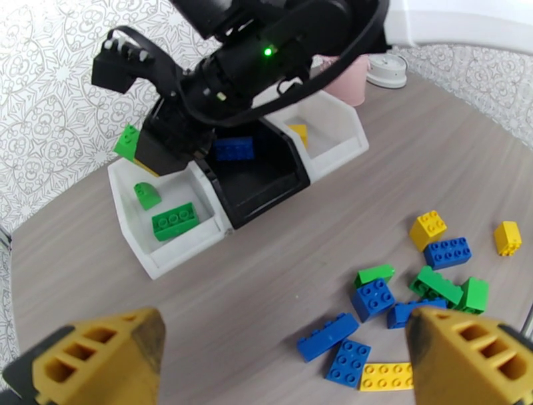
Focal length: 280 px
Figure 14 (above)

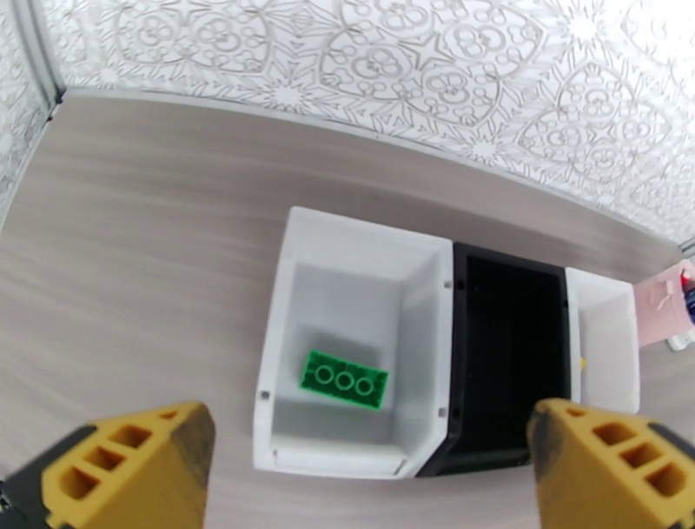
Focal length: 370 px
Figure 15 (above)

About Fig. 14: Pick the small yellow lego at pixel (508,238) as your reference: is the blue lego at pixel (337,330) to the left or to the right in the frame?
Left
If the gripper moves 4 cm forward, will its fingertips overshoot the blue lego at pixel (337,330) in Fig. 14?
No
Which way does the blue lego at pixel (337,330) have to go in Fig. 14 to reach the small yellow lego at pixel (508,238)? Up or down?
Up
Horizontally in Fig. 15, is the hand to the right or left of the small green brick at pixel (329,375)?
Right
